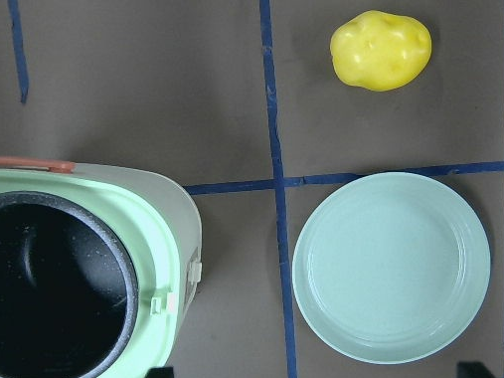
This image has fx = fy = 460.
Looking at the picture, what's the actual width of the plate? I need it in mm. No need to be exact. 204
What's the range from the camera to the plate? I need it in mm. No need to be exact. 482
